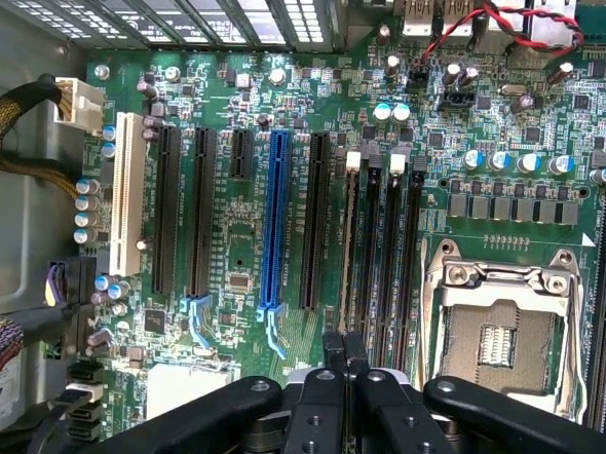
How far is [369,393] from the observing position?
0.332ft

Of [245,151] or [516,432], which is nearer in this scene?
[516,432]

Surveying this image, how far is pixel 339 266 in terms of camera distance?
0.21 meters

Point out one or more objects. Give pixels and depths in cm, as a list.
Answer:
- CPU socket (500, 337): 19.8 cm
- motherboard (223, 219): 22.0 cm

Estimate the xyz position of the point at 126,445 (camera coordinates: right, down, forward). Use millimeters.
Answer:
(-34, 42, 77)

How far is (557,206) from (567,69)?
0.06 meters

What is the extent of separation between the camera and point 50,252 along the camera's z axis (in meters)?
0.22

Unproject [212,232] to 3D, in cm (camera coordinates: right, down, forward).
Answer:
(-4.9, 0.3, 22.0)

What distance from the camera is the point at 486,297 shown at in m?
0.19

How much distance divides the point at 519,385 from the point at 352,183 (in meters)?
0.13

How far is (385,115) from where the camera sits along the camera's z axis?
0.20 m

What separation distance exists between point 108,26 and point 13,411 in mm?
203

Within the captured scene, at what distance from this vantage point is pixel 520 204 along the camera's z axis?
0.19 meters

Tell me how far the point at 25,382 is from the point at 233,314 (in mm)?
118

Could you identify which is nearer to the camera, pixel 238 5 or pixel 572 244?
pixel 238 5

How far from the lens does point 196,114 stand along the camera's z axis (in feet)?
0.72

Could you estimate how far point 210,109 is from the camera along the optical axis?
0.716 feet

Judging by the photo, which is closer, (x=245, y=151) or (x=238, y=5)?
(x=238, y=5)
